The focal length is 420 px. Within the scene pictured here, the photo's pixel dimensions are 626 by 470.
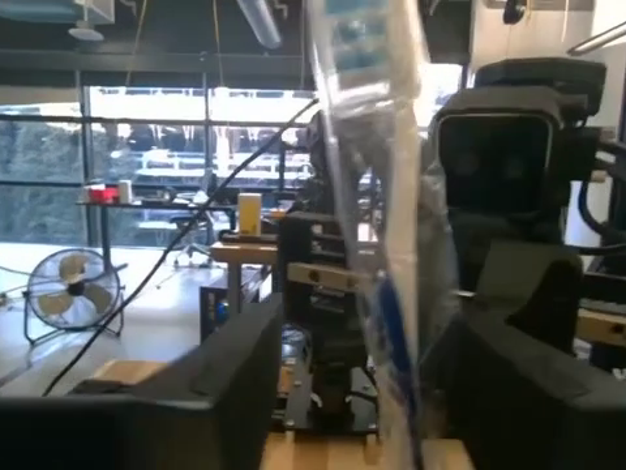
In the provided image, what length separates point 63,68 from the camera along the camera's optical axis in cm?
448.2

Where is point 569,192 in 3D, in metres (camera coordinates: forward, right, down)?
(0.169, 0.105, -0.017)

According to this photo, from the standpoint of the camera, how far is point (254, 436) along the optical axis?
0.076 meters

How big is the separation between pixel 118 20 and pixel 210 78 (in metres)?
1.128

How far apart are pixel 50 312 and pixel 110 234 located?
1526 millimetres

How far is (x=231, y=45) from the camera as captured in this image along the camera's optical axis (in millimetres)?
4435

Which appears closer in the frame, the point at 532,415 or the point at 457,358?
the point at 532,415

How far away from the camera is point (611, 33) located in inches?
160.67

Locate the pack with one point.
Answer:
(382,184)

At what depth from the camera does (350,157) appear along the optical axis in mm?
95

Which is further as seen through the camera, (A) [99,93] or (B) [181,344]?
(A) [99,93]

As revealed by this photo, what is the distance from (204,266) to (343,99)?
4.320m

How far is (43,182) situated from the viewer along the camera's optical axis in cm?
457.8

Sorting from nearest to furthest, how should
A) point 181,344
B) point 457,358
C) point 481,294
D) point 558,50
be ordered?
point 457,358 < point 481,294 < point 181,344 < point 558,50

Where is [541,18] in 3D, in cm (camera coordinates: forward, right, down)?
(427.9, 237.0, -223.4)

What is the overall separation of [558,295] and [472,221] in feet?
0.164

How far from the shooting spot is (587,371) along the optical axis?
0.208 feet

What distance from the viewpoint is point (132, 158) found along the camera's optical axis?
4549 mm
